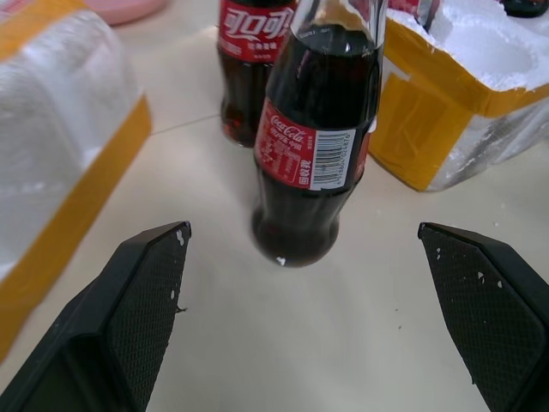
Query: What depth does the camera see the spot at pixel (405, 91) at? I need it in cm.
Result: The spot at pixel (405, 91) sits about 21.9 cm away.
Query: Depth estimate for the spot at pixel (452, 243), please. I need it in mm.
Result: I'd say 86 mm.
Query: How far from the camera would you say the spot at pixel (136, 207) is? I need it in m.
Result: 0.217 m.
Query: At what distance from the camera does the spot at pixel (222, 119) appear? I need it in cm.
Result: Estimated at 26.7 cm.
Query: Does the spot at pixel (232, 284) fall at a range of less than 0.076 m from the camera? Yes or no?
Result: No.
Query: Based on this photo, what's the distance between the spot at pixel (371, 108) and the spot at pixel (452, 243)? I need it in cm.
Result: I'd say 6.7 cm.
